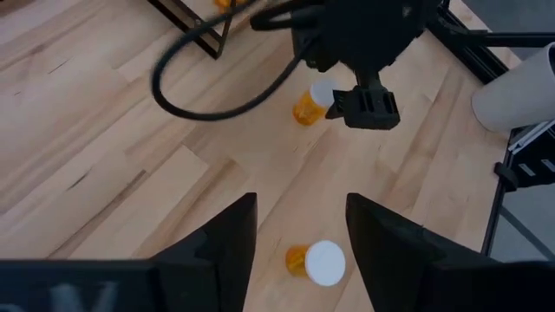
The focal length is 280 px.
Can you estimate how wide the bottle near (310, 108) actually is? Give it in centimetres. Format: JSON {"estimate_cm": 3.7}
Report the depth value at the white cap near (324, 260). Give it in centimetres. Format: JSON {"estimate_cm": 29.3}
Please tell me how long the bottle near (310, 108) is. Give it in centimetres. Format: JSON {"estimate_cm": 7.2}
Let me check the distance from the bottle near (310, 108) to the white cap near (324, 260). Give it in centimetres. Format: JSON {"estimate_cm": 18.8}
